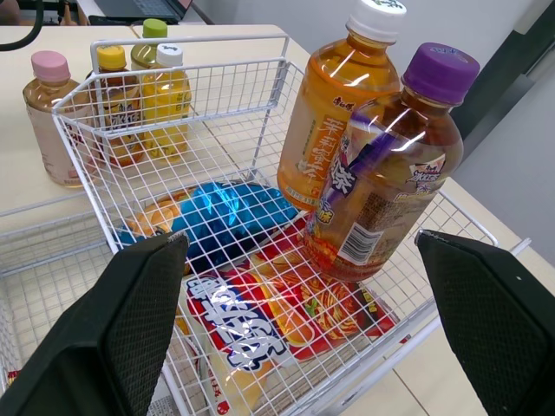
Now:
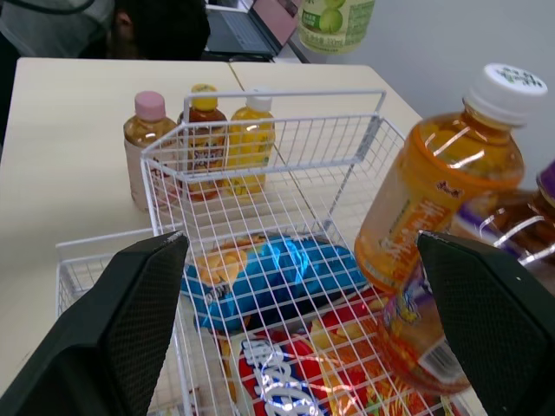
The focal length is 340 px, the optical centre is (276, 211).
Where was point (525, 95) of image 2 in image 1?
[391, 15]
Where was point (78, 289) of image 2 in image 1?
[4, 271]
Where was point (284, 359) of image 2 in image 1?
[232, 288]
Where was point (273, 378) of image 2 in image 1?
[221, 304]
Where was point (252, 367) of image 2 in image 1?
[200, 300]
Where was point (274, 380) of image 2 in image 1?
[222, 305]
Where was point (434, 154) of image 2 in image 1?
[330, 76]
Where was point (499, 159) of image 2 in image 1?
[382, 79]
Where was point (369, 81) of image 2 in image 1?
[278, 39]
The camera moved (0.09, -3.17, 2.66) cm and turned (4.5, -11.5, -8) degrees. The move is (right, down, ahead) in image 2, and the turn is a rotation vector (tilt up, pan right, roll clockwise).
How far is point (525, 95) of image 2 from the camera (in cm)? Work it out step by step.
Match in image 1: (391, 15)
Lens distortion: too large to triangulate
Depth ≈ 16.1 cm
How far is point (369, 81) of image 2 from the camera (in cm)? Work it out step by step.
Match in image 1: (278, 39)
Lens distortion: small
Corrected for the turn = (278, 39) rotated by (-4.5, 11.5, 8) degrees = (368, 74)
Shift in y = 74 − 81 = -7 px, too small to triangulate
Depth ≈ 85.5 cm
